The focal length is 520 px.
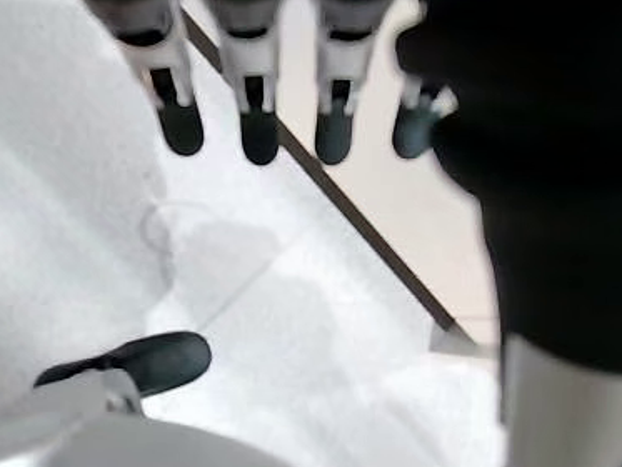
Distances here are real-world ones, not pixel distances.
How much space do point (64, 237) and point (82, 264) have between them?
0.123 feet

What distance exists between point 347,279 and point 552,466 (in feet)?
2.08

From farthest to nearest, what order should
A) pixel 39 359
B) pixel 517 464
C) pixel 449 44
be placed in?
1. pixel 39 359
2. pixel 517 464
3. pixel 449 44

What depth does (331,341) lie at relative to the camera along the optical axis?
71.1 centimetres

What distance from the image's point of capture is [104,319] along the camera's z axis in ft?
2.06

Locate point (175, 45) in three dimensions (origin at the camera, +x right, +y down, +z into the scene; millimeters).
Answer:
(-34, -47, 141)

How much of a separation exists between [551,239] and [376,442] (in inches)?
27.23

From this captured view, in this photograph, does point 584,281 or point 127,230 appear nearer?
point 584,281

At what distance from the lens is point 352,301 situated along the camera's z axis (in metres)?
0.73

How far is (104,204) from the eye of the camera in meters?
0.66

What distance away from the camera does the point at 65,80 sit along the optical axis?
2.212ft

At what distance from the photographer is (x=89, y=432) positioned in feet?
0.69

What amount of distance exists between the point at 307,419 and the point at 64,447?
497 mm

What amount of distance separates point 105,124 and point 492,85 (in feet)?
2.20

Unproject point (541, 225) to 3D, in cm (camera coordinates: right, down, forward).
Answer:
(3.5, -0.1, 8.1)

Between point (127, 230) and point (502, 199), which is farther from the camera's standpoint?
point (127, 230)

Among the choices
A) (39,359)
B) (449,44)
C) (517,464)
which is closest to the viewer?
(449,44)

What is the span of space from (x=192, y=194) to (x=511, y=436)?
61.9 centimetres

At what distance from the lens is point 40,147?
2.127ft

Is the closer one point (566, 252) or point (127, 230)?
point (566, 252)

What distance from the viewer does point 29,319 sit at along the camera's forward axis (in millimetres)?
606

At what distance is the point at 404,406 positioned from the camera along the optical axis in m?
0.73

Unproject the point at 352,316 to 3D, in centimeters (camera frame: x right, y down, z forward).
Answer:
(5.9, 11.7, 72.9)
